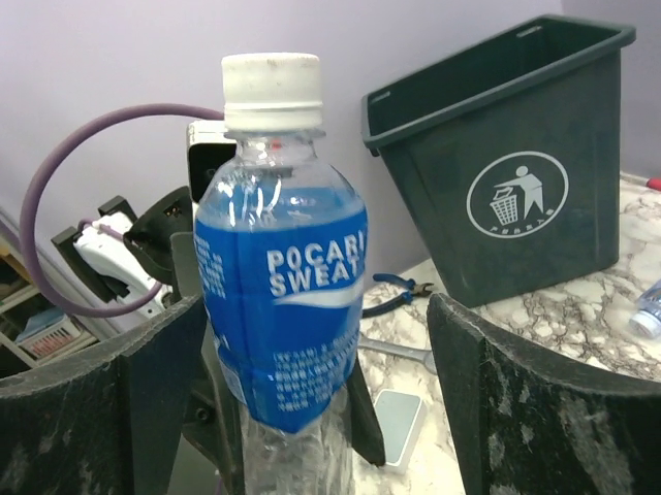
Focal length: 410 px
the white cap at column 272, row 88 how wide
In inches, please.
Roughly 1.1 in

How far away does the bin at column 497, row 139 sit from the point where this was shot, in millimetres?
Roughly 492 mm

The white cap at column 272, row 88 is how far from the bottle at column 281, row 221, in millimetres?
Roughly 36 mm

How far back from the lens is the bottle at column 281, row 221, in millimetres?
Roughly 110 mm

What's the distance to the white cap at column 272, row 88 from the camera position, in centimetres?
Roughly 10.9 cm

